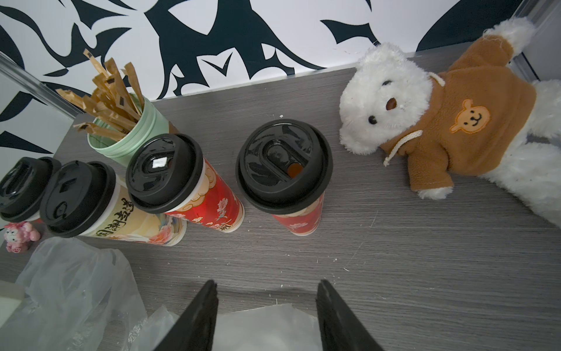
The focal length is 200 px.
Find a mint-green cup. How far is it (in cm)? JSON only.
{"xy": [152, 125], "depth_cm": 30.8}
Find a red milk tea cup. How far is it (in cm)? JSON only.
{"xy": [285, 158], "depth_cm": 16.9}
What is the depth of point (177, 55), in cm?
49.2
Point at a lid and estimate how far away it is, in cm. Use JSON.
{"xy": [164, 170], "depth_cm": 19.9}
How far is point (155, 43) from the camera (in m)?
0.470
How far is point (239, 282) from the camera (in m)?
0.309
